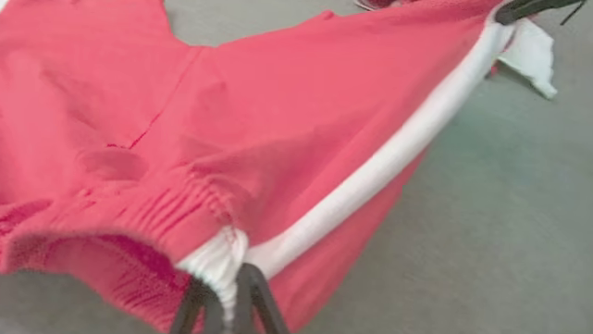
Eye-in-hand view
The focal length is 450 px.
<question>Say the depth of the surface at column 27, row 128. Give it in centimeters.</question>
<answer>21.1 centimeters</answer>
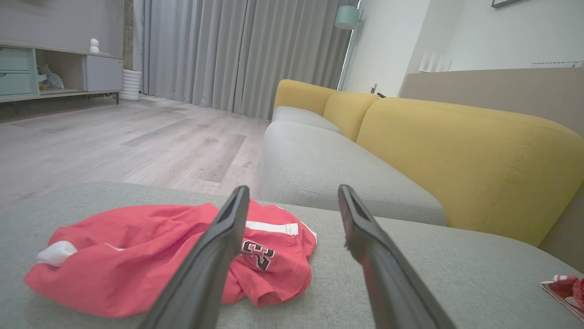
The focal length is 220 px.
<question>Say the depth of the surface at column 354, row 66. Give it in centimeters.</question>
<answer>295.8 centimeters</answer>
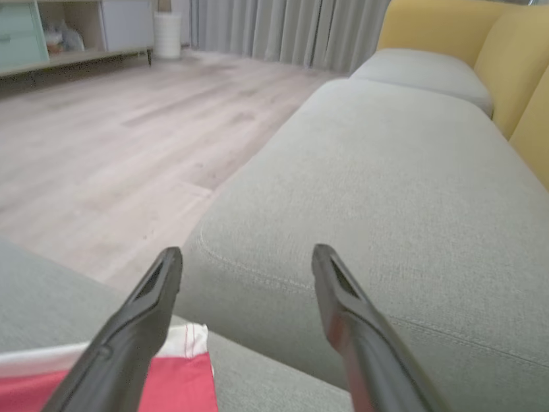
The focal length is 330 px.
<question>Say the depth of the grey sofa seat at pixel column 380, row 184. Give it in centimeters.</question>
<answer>51.2 centimeters</answer>
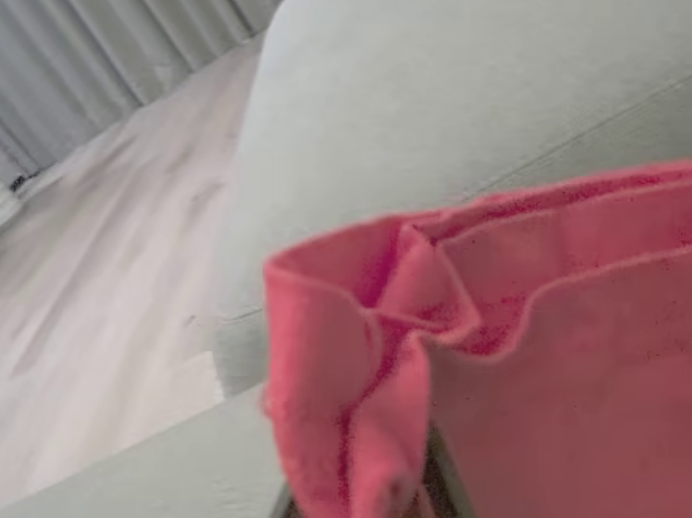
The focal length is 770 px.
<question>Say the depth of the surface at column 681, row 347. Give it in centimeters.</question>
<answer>15.1 centimeters</answer>
